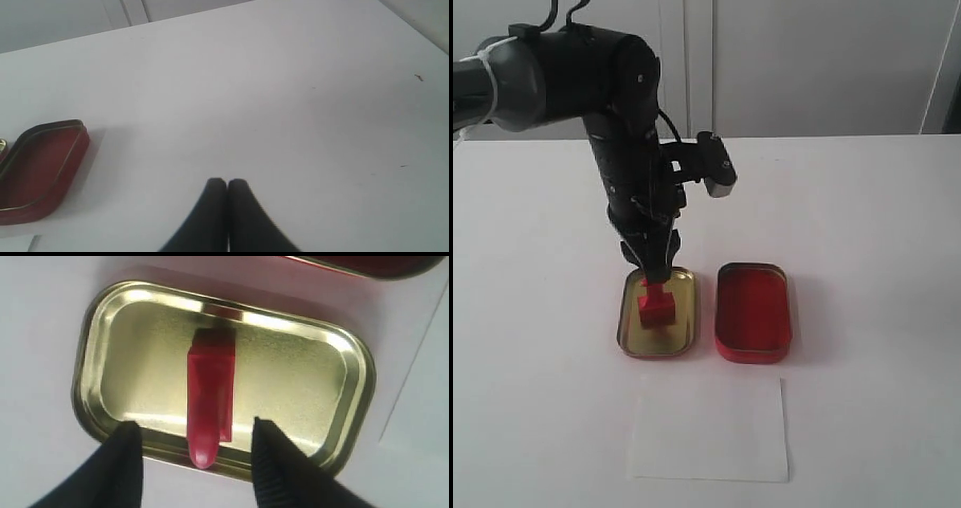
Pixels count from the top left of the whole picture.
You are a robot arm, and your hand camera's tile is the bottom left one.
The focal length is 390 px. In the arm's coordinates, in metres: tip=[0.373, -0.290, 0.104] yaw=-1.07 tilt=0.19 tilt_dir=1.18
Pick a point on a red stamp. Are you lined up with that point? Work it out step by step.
Red stamp: pixel (212, 380)
Spot straight below the gripper: (207, 398)
Gap right in the image ≈ 0.002 m
Gap up in the image ≈ 0.006 m
Image right, in the arm's axes = (cos(yaw), sin(yaw)) = (cos(-1.07), sin(-1.07)) = (0.480, -0.877)
Image up, in the arm's axes = (-sin(yaw), cos(yaw)) = (0.877, 0.480)
Move = gap right × image right + gap up × image up = 0.002 × (0.480, -0.877) + 0.006 × (0.877, 0.480) = (0.006, 0.001) m
New position = tip + move = (0.373, -0.290) + (0.006, 0.001) = (0.379, -0.289) m
Distance to move = √(0.006² + 0.001²) = 0.006 m
Lined up (within 0.02 m)? 0.006 < 0.02, so yes
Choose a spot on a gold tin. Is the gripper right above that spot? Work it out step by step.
Gold tin: pixel (86, 371)
Spot straight below the gripper: (207, 398)
Gap right in the image ≈ -0.062 m
Gap up in the image ≈ 0.002 m
Image right, in the arm's axes = (cos(yaw), sin(yaw)) = (cos(-1.07), sin(-1.07)) = (0.480, -0.877)
Image up, in the arm's axes = (-sin(yaw), cos(yaw)) = (0.877, 0.480)
Move = gap right × image right + gap up × image up = -0.062 × (0.480, -0.877) + 0.002 × (0.877, 0.480) = (-0.028, 0.055) m
New position = tip + move = (0.373, -0.290) + (-0.028, 0.055) = (0.345, -0.235) m
Distance to move = √((-0.028)² + 0.055²) = 0.062 m
Lined up (within 0.02 m)? 0.062 ≥ 0.02, so no
